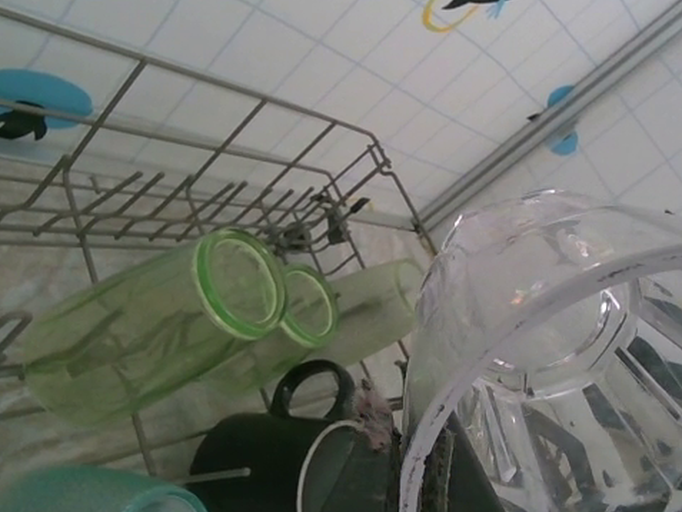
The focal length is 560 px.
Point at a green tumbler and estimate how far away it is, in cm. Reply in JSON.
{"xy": [127, 341], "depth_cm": 29.2}
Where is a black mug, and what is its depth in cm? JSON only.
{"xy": [293, 456], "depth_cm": 32.6}
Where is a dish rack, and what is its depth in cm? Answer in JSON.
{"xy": [65, 209], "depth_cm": 45.6}
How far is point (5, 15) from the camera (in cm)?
39.4
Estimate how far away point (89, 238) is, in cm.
45.6
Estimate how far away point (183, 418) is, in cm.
42.4
